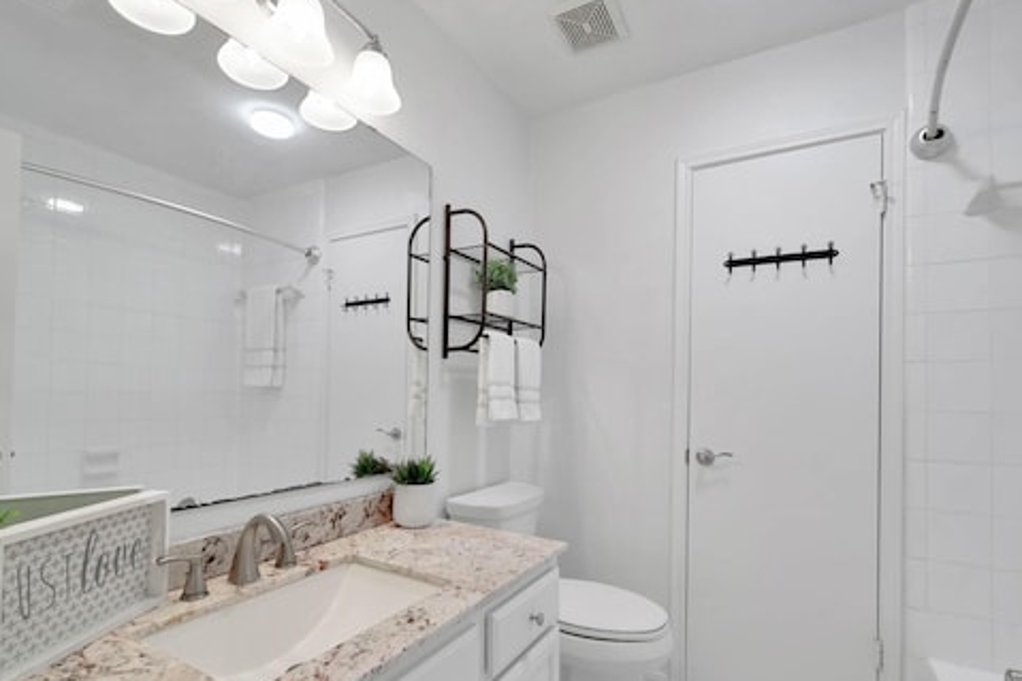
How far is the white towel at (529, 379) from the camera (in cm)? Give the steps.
Opposite edges: (528, 337), (529, 422)
Physical size ≈ 32.3 cm
Size in the image = √((529 − 528)² + (422 − 337)²) = 85 px
Focal length ≈ 510 px
Distance = focal length × physical size ÷ size in the image = 510 × 32.3 ÷ 85 = 193.8 cm
